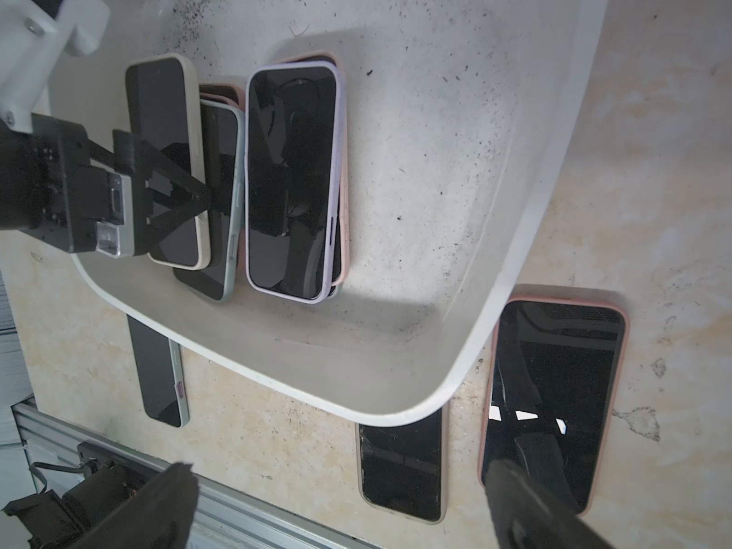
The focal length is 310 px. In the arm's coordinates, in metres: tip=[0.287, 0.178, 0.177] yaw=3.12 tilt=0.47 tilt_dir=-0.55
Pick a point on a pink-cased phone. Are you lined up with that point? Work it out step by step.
Pink-cased phone: at (610, 403)
Spot straight below the gripper: (428, 312)
Offset right in the picture ≈ 0.117 m
Offset up in the picture ≈ -0.039 m
Picture right, in the arm's axes = (cos(yaw), sin(yaw)) = (cos(3.12), sin(3.12)) = (-1.000, 0.022)
Picture up, in the arm's axes = (-sin(yaw), cos(yaw)) = (-0.022, -1.000)
Move = offset right · picture right + offset up · picture up = 0.117 · (-1.000, 0.022) + (-0.039) · (-0.022, -1.000) = (-0.116, 0.042) m
New position = tip + move = (0.287, 0.178) + (-0.116, 0.042) = (0.171, 0.220) m
Distance to move = √((-0.116)² + 0.042²) = 0.123 m
Lined up (within 0.02 m)? 0.123 ≥ 0.02, so no
